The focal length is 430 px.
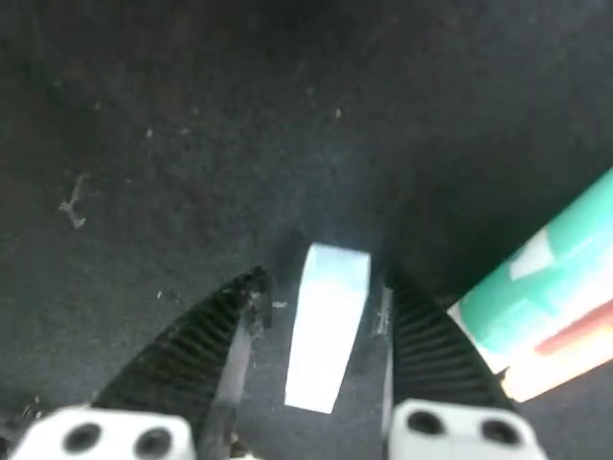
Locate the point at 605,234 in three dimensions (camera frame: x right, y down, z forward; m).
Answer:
(0.061, 0.002, 0.088)

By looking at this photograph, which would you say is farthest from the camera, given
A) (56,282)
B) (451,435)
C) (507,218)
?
(56,282)

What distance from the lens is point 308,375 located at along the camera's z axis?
0.472ft

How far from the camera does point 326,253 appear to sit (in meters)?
0.118

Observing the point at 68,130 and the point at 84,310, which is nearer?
the point at 68,130

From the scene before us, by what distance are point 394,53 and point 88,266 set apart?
0.364 feet

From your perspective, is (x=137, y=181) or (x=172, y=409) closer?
(x=172, y=409)

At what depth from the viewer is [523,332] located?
0.104m

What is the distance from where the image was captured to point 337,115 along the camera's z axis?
0.307ft

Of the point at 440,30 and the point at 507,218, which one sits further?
the point at 507,218

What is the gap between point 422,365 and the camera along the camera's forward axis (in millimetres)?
90

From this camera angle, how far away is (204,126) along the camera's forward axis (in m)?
0.100

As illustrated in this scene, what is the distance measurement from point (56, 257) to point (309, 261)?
3.21 inches

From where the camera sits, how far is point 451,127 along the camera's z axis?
0.092m

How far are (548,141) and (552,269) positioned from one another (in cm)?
2.8

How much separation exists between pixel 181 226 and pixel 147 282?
30 millimetres

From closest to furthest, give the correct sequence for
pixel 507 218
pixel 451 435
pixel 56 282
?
pixel 451 435, pixel 507 218, pixel 56 282

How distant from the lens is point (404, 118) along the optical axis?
3.61 inches

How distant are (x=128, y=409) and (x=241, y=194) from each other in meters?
0.054

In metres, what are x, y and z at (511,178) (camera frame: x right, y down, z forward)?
(0.047, -0.010, 0.097)

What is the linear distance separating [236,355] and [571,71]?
0.304 feet

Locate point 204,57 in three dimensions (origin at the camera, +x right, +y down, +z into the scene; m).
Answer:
(-0.020, -0.034, 0.089)

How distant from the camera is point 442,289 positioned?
122mm
